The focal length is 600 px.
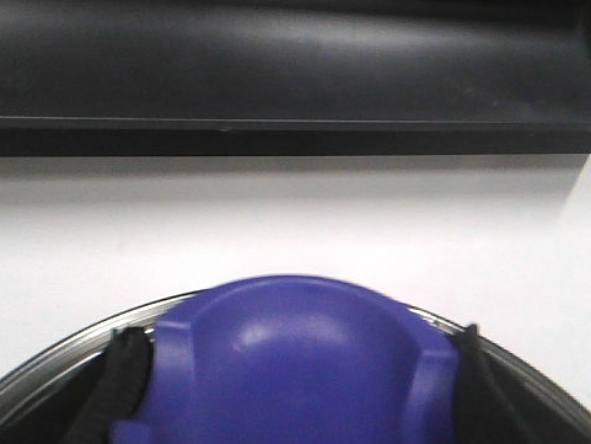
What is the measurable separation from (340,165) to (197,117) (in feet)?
0.43

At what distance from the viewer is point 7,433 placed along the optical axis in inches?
2.99

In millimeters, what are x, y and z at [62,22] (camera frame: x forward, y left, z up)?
(344, 133, 113)

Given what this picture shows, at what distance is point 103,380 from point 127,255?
33.9 cm

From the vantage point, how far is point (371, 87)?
0.39m

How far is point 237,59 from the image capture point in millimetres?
367

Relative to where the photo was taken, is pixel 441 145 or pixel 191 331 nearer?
pixel 191 331

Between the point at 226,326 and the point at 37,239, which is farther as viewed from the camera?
the point at 37,239

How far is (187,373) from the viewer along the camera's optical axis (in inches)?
4.24

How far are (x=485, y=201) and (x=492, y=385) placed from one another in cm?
40.9

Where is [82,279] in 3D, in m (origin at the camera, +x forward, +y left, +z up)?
(0.413, 0.143, -0.039)

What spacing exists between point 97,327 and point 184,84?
217 millimetres

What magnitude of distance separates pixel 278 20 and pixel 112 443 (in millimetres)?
329

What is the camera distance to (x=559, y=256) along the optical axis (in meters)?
0.51

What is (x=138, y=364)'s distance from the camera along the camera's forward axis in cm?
10.1

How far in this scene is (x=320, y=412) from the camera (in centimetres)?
11.2

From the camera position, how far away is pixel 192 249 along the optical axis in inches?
16.85

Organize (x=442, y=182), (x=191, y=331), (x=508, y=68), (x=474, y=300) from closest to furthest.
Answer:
(x=191, y=331)
(x=508, y=68)
(x=442, y=182)
(x=474, y=300)

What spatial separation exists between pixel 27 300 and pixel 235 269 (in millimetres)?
139

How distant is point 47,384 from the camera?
15.4 centimetres

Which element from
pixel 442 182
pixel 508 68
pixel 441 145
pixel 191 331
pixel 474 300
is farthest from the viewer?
pixel 474 300

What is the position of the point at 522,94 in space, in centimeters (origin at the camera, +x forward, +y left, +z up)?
(41.7, -15.7, 8.8)
